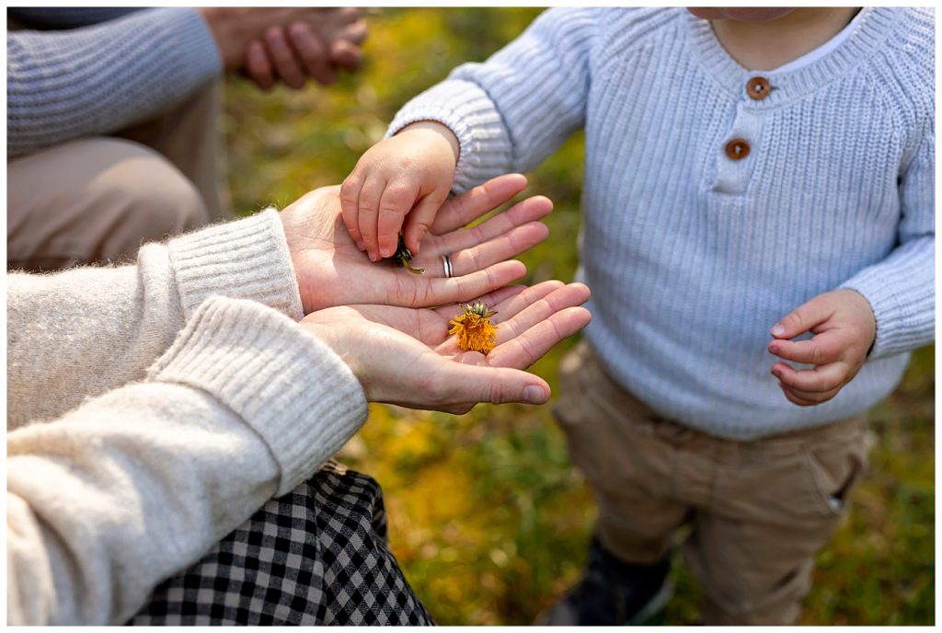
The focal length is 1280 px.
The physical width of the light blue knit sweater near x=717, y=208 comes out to 33 cm.
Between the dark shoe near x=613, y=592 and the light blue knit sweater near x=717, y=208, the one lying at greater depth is the dark shoe.
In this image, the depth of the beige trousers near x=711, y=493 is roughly 103 cm.
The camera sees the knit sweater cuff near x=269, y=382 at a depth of 77 cm.
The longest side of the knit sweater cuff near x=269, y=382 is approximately 12 cm.
